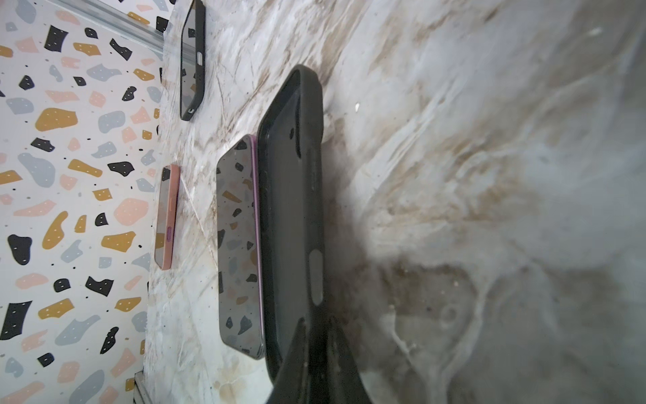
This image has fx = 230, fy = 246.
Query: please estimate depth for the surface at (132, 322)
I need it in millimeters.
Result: Its depth is about 470 mm.
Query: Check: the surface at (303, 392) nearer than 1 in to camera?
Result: no
